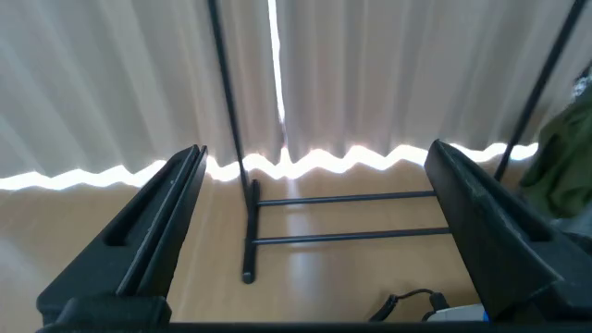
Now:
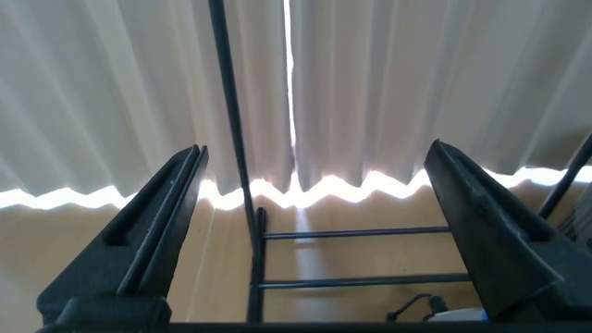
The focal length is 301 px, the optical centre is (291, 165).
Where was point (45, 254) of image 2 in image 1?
[64, 224]
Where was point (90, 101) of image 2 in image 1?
[100, 86]
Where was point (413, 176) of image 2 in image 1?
[391, 149]
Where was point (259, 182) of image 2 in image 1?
[254, 156]
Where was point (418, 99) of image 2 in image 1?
[391, 76]
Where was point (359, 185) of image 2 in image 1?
[342, 156]
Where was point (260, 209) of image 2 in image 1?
[254, 181]
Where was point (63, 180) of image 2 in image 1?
[76, 162]
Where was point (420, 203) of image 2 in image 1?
[398, 172]
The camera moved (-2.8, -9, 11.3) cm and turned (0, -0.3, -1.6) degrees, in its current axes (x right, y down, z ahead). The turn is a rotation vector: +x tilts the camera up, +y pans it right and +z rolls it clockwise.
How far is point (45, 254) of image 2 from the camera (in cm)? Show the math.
Match in image 1: (64, 224)
Lens distortion: small
With the camera's turn undone = (64, 224) rotated by (0, 0.3, 1.6) degrees = (65, 217)
Parallax in y = 217 - 254 = -37 px
Pixels from centre = 217 - 165 = 52 px
Depth = (focal length * move down - pixels from centre * move ahead) / parallax = (301 * (-9) - 52 * 11.3) / (-37) = (-2709 - 587.6) / (-37) = -3296.6 / (-37) = 89.1 cm
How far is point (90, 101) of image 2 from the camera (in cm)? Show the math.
Match in image 1: (100, 86)
Lens distortion: small
With the camera's turn undone = (100, 86) rotated by (0, 0.3, 1.6) degrees = (104, 81)
Parallax in y = 81 - 101 = -20 px
Pixels from centre = 81 - 165 = -84 px
Depth = (focal length * move down - pixels from centre * move ahead) / parallax = (301 * (-9) - (-84) * 11.3) / (-20) = (-2709 - (-949.2)) / (-20) = -1759.8 / (-20) = 88.0 cm
